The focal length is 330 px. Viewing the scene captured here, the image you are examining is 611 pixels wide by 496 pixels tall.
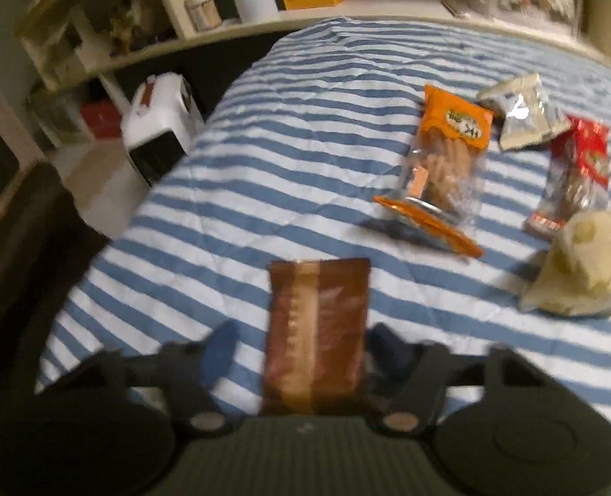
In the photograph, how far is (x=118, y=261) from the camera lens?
0.20m

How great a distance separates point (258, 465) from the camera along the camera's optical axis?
1.78 inches

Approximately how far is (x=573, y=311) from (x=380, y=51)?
284mm

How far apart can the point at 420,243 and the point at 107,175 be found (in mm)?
846

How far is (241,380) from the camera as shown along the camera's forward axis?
0.15m

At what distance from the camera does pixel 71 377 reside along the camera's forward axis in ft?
0.21

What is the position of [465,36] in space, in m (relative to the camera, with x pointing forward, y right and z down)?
(0.277, 0.179, -0.238)

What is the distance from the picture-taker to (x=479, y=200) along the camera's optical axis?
0.16 metres

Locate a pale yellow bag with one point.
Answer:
(595, 262)

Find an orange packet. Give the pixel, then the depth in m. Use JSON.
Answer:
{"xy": [441, 165], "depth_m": 0.161}

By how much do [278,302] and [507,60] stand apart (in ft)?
1.05

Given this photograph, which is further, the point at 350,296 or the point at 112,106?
the point at 112,106

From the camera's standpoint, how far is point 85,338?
0.562 ft

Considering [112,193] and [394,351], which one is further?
[112,193]

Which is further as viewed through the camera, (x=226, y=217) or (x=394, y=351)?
(x=226, y=217)

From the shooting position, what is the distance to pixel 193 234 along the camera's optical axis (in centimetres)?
19.6

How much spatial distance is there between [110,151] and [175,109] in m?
0.58

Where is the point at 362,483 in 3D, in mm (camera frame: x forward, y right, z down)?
(41, 9, 37)

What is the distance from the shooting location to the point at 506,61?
0.24 m

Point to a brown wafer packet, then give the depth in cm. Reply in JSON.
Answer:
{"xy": [316, 327], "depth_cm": 14.8}

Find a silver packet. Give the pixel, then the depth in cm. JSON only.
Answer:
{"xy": [521, 112], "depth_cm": 18.2}

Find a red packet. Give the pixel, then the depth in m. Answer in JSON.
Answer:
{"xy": [578, 174], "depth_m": 0.146}
